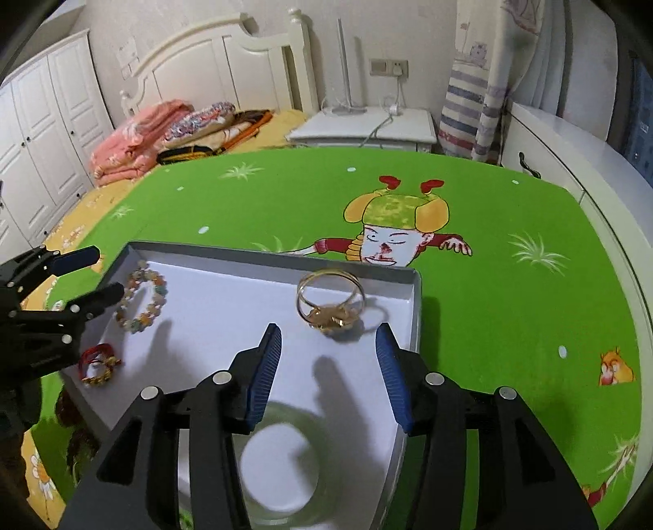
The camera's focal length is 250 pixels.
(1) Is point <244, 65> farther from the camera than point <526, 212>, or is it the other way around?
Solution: Point <244, 65>
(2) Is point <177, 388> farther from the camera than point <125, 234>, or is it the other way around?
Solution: Point <125, 234>
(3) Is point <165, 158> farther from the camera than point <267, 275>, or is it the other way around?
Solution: Point <165, 158>
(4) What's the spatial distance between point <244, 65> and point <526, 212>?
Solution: 136.8 cm
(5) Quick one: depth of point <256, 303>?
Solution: 17.7 cm
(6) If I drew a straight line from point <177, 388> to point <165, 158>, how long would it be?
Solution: 118.4 cm
